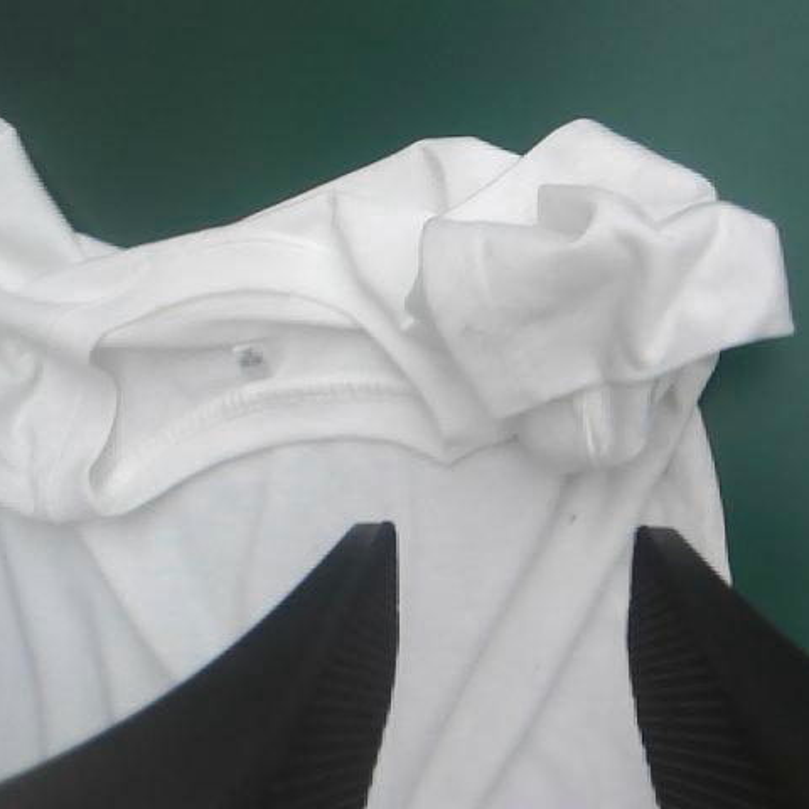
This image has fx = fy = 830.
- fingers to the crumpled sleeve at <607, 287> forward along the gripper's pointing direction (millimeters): 137
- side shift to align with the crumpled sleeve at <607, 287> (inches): 1.1 right
